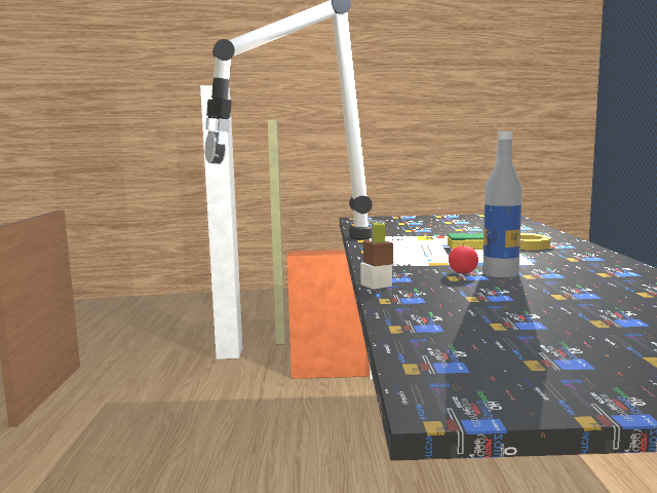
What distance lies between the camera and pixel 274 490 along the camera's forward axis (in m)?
2.09

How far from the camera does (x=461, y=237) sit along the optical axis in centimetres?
153.1

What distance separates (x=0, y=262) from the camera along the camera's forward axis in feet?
8.20

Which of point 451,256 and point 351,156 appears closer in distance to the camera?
point 451,256

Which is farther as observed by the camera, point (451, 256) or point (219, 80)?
point (219, 80)

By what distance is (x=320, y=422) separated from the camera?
257.6 cm

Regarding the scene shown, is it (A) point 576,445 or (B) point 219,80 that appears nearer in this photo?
(A) point 576,445

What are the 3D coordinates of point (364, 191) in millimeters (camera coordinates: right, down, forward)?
(106, -159, 1713)

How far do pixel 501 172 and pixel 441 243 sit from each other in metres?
0.44

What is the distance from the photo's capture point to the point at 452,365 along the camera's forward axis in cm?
76.9

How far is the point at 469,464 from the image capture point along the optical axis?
7.271 feet

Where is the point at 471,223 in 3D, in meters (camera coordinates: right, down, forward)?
(0.486, -0.078, 1.998)

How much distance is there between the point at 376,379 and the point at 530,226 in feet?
4.34

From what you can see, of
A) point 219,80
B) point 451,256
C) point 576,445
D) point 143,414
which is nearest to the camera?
point 576,445

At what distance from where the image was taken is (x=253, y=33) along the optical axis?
61.36 inches

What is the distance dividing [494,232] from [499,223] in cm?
2.2

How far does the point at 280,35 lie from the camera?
5.191ft

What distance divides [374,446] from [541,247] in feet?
4.01

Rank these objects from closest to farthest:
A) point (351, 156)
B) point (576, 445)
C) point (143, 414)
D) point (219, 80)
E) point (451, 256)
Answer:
point (576, 445) → point (451, 256) → point (219, 80) → point (351, 156) → point (143, 414)

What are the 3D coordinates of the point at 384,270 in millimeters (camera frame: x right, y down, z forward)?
(111, 48, 1167)

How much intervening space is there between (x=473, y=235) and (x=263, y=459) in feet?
4.23

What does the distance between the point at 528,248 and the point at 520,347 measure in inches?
29.29

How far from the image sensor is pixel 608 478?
6.909 feet
